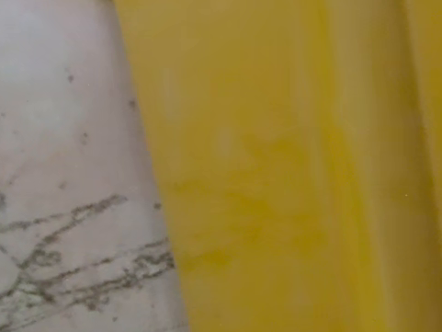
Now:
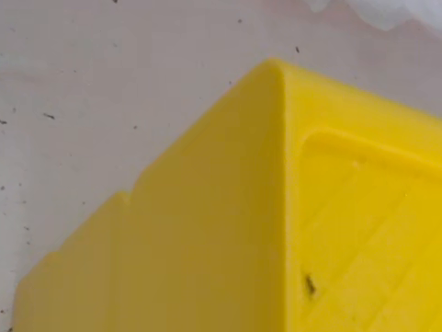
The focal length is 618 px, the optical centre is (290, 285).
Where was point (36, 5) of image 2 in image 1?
out of view
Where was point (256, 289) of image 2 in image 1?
moved
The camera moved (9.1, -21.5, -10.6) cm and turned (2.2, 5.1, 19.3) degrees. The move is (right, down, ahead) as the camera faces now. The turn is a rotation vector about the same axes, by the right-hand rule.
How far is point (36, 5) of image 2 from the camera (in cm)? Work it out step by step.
Match in image 1: out of view, so can't triangulate
Depth ~ 30.5 cm
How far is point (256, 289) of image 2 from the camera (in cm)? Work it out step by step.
Match in image 1: it moved, so can't triangulate
Depth ~ 8.9 cm
